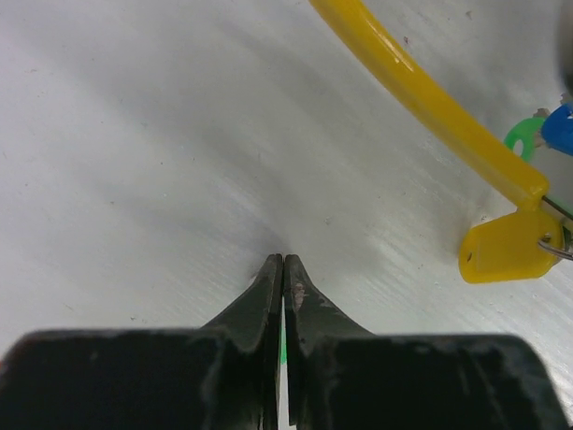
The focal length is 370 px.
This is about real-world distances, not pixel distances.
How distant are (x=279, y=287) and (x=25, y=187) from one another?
0.413ft

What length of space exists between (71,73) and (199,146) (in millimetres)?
56

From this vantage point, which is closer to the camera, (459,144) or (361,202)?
(459,144)

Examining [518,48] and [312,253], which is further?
[312,253]

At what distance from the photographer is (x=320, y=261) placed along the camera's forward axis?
0.498 ft

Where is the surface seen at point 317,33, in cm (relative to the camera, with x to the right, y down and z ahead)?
(1.1, -6.2, 12.4)

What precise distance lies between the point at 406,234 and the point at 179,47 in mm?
110

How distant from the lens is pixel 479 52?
0.119 meters

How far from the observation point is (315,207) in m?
0.144

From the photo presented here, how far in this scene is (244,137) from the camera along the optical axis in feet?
0.455

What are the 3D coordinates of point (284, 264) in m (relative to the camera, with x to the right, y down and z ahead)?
(-0.001, 0.018, 0.133)

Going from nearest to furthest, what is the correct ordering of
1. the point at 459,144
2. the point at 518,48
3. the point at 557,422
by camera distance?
the point at 557,422 < the point at 459,144 < the point at 518,48

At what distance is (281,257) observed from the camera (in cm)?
14.5

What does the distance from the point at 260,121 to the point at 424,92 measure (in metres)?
0.064

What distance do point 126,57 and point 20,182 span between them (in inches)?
2.96

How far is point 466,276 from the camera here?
0.137m

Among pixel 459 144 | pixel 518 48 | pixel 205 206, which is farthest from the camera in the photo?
pixel 205 206

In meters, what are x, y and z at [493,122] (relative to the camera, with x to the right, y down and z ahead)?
(0.072, -0.032, 0.126)

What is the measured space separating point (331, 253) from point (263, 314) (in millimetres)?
69

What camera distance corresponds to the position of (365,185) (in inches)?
5.47

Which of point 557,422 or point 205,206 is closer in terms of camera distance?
point 557,422

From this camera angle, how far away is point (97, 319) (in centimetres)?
17.7

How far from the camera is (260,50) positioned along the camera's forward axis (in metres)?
0.128
